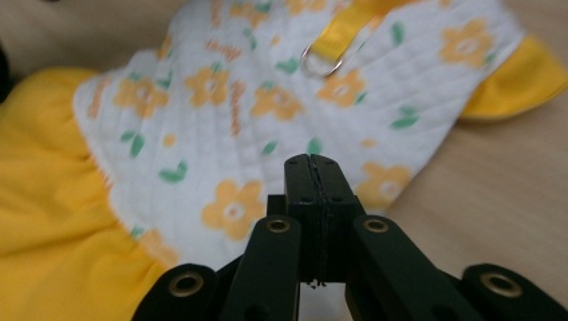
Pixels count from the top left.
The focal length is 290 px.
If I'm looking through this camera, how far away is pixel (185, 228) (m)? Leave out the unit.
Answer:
0.142
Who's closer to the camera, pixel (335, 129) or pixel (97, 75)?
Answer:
pixel (335, 129)
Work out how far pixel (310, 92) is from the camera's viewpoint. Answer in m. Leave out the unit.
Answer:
0.183
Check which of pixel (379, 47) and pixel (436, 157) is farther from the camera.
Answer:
pixel (379, 47)
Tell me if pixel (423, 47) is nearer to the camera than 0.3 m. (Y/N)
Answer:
Y
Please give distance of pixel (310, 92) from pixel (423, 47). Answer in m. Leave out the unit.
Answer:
0.070
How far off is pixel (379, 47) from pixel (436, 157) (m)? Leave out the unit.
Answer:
0.075
